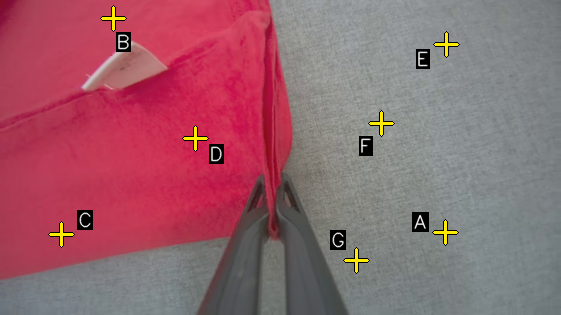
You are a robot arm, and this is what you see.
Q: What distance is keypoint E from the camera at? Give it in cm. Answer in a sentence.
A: The distance from the camera to keypoint E is 11.7 centimetres.
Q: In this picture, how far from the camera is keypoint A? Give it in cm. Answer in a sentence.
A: The camera's distance to keypoint A comes out to 10.3 centimetres.
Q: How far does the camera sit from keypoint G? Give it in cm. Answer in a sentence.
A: The z-distance from the camera to keypoint G is 10.5 centimetres.
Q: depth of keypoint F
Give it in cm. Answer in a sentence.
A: In camera coordinates, keypoint F has a depth of 11.2 centimetres.
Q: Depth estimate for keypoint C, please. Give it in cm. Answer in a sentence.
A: The distance from the camera to keypoint C is 11.5 centimetres.
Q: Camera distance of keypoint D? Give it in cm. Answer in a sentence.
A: Measured from the camera, keypoint D is 11.7 centimetres away.
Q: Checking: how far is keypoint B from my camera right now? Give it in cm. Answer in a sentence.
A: Relative to the camera, keypoint B sits at a depth of 13.2 centimetres.
